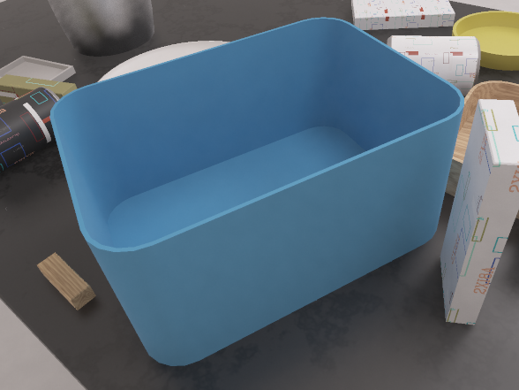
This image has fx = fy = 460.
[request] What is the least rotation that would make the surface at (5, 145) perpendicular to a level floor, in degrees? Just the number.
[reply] 14
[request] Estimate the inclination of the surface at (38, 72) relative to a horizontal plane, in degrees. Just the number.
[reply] 0
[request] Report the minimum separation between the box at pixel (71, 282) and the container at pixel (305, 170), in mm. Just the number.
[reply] 25
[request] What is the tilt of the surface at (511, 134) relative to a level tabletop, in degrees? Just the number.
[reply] 0
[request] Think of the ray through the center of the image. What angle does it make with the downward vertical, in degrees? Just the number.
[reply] 46
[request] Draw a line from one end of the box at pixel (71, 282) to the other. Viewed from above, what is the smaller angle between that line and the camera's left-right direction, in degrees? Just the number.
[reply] 43
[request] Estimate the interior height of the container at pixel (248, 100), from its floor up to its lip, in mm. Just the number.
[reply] 138
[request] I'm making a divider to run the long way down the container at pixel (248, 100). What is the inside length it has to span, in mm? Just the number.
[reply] 291
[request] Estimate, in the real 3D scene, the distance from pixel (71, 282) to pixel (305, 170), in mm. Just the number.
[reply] 260
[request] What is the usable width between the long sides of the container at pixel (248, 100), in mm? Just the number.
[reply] 210
